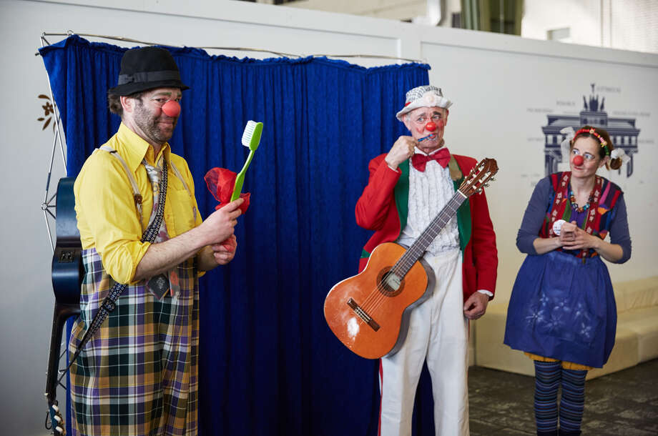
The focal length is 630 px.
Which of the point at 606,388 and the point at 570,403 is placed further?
the point at 606,388

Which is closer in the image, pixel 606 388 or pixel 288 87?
pixel 288 87

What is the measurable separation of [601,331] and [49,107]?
120 inches

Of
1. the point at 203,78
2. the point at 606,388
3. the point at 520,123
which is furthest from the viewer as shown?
the point at 520,123

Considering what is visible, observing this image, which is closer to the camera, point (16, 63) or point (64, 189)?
point (64, 189)

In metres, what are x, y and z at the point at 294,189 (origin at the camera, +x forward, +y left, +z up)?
(3.25, 0.18, 0.14)

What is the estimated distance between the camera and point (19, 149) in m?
3.34

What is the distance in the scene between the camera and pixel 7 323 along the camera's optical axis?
3.35 meters

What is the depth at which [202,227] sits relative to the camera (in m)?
1.99

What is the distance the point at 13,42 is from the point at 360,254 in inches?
83.5

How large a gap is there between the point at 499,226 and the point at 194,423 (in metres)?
3.73

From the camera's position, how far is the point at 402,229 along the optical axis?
8.88ft

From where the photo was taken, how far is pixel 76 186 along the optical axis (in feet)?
6.51

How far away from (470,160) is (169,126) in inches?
55.6

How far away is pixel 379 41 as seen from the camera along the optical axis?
14.4ft

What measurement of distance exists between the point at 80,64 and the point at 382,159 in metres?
1.36

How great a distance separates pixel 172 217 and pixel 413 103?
1.15m

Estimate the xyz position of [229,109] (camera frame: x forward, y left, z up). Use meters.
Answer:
(3.12, 0.49, 0.54)

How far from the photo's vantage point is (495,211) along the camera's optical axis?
5324mm

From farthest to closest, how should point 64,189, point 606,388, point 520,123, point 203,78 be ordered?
point 520,123 > point 606,388 > point 203,78 > point 64,189

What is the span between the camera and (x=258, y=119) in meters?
3.21

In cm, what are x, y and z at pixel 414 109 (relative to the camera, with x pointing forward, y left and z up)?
(272, -37, 47)

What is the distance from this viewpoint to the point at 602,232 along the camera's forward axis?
122 inches
